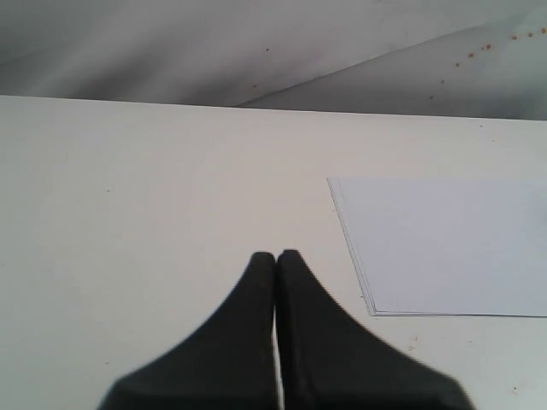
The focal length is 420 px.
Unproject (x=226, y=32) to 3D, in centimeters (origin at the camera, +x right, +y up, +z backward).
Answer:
(-7.8, 26.1, -72.0)

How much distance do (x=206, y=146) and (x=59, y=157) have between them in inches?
7.23

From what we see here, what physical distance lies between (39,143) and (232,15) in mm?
359

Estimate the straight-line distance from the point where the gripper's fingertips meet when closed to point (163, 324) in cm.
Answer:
24.5

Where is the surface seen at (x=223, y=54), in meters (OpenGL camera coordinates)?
(-0.086, 0.233, -0.745)

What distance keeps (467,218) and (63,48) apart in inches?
27.32

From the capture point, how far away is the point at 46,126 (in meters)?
0.601

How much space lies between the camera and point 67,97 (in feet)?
2.620

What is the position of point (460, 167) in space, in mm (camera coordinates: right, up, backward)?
(251, 24, -566)

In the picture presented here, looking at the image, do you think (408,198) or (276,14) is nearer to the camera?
(408,198)

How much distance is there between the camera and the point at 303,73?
77.1cm

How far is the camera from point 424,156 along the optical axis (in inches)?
23.16

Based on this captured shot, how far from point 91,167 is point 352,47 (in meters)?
0.479

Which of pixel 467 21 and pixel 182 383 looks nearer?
pixel 182 383

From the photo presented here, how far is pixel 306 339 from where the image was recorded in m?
0.072

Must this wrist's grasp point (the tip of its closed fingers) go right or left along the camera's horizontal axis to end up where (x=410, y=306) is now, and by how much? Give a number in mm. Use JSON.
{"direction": "right", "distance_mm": 118}

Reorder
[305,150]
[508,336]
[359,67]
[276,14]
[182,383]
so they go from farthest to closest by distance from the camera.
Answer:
[359,67], [276,14], [305,150], [508,336], [182,383]

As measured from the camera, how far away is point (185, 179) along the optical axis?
1.659 feet

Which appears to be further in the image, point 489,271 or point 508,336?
point 489,271

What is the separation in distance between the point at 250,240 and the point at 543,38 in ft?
2.155

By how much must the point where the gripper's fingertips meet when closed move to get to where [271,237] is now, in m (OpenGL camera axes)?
(-0.002, -0.021, -0.306)

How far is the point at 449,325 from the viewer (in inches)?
13.88

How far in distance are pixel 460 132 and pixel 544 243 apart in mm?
259

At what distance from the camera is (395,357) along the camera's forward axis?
66 millimetres

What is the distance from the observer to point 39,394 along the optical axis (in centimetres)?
28.3

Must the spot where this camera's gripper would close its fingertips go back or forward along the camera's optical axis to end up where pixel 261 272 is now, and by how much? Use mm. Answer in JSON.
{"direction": "back", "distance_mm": 19}

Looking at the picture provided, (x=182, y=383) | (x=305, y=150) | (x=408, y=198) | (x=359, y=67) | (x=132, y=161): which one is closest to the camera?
(x=182, y=383)
